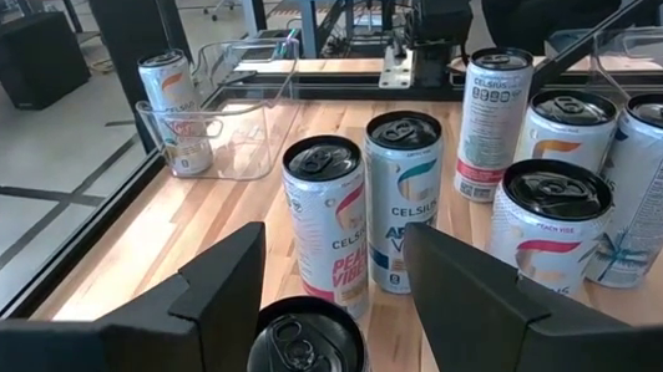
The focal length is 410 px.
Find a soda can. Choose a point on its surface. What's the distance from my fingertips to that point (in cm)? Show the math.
Where the fingertips would meet: pixel (341, 242), depth ~ 11.0 cm
Soda can: pixel (499, 67), depth ~ 36.2 cm
Forward = object depth - fingertip depth = 36.2 - 11.0 = 25.2 cm
Right of the fingertips ~ 16.6 cm
Down from the fingertips ~ -11.3 cm
Distance = sqrt(forward**2 + right**2 + down**2) = sqrt(25.2**2 + 16.6**2 + (-11.3)**2) = 32.2 cm
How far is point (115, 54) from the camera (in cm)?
252.1
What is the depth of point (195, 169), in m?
0.531
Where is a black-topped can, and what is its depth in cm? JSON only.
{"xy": [571, 116], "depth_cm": 28.5}
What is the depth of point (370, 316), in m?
0.347
